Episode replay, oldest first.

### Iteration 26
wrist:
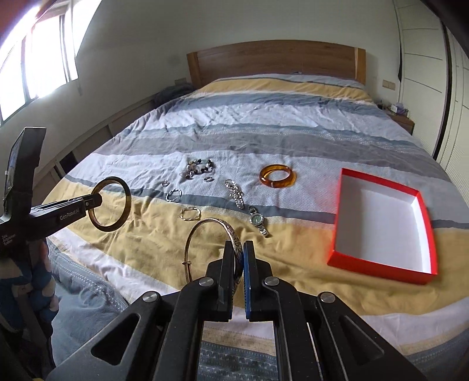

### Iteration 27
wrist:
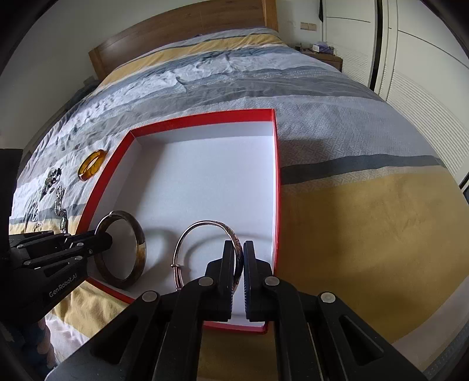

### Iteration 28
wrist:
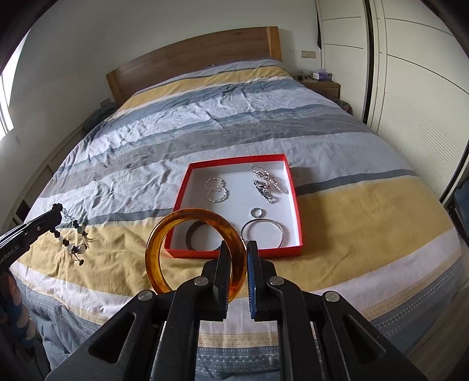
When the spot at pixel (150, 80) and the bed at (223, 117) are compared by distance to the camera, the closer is the bed at (223, 117).
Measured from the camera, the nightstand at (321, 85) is 1314 mm away.
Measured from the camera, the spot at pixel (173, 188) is 393 mm away.
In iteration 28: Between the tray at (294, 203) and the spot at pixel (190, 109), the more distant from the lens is the spot at pixel (190, 109).
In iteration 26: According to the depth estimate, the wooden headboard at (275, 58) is 1325 mm from the camera.
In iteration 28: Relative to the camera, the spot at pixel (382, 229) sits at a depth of 235 mm.
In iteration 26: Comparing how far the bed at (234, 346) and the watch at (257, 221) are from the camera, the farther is the watch.
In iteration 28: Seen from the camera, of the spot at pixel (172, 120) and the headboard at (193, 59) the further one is the headboard at (193, 59).
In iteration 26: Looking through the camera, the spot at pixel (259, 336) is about 166 mm away.
